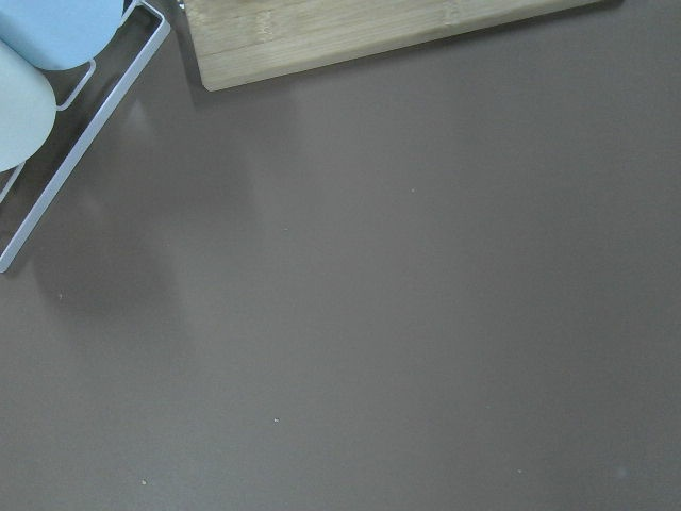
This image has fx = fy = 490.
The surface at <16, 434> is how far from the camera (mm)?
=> 383
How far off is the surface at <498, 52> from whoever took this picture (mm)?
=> 385
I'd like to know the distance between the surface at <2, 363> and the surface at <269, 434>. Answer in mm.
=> 215
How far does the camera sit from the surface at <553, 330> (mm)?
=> 385
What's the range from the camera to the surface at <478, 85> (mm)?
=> 386
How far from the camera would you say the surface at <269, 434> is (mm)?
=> 385
